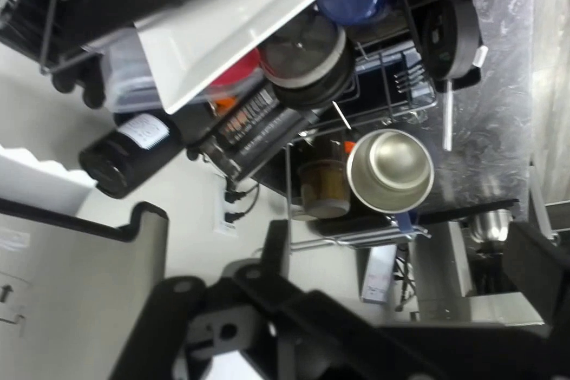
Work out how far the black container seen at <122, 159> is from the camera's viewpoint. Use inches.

20.2 inches.

